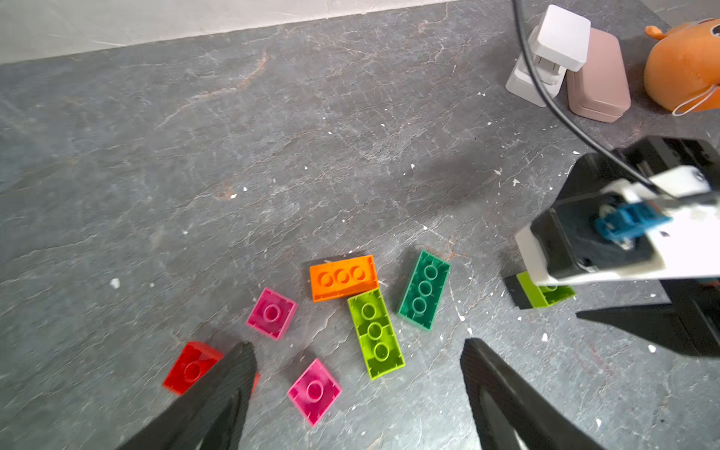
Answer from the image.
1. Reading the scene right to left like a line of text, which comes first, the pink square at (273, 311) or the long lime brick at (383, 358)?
the long lime brick
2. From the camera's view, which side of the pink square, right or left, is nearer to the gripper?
right
